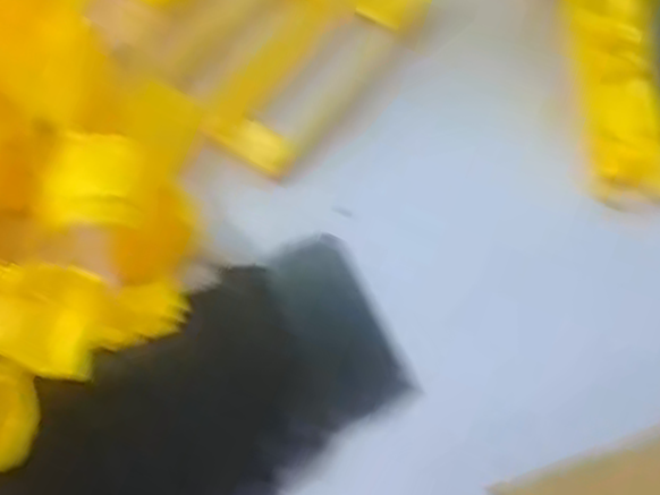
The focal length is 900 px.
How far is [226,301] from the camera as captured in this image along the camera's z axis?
443 millimetres

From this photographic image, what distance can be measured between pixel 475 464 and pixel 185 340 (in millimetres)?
149

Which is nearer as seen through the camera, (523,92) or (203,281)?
(203,281)

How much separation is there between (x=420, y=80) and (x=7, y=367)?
263 mm

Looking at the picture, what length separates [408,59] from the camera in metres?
0.51

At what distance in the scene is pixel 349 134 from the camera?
0.49 meters

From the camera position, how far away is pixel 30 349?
0.41 meters

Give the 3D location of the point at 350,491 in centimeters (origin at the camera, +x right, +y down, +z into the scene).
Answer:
(1.0, 11.1, 41.4)

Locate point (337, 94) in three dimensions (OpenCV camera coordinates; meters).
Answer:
(0.004, -0.085, 0.498)

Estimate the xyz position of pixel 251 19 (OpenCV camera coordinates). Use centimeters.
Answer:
(-4.5, -13.0, 51.4)

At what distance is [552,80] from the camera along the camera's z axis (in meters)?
0.51

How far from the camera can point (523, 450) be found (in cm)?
42.8

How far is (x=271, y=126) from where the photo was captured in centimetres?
48.5

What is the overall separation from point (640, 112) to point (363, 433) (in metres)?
0.22

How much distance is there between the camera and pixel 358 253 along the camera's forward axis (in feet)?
1.57

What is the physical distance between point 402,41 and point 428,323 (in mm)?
164

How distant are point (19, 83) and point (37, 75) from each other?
1.1cm

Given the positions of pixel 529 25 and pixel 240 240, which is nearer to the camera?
pixel 240 240

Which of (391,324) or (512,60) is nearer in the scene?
(391,324)

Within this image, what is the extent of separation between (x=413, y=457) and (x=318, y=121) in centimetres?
18.6

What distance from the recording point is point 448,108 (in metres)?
0.51
